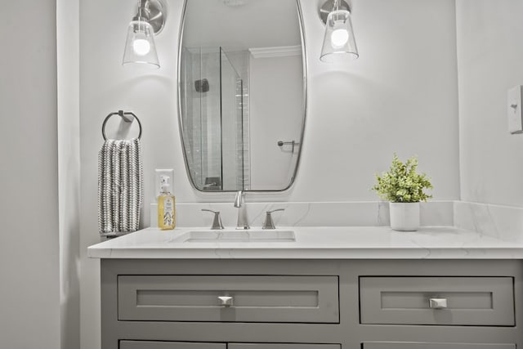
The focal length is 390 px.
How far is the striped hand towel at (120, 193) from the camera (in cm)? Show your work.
Edges: (120, 139), (120, 234)
Real size ≈ 38.4 cm
Apparent size = 234 − 139 = 95 px
Depth = focal length × real size / apparent size = 390 × 38.4 / 95 = 157.6 cm
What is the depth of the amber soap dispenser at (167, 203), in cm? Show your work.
Edges: (165, 177), (167, 230)
Real size ≈ 21.1 cm
Apparent size = √((167 − 165)² + (230 − 177)²) = 53 px
Depth = focal length × real size / apparent size = 390 × 21.1 / 53 = 155.3 cm
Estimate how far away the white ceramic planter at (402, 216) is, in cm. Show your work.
Edges: (389, 216), (420, 216)
Real size ≈ 11.2 cm
Apparent size = 420 − 389 = 31 px
Depth = focal length × real size / apparent size = 390 × 11.2 / 31 = 140.9 cm
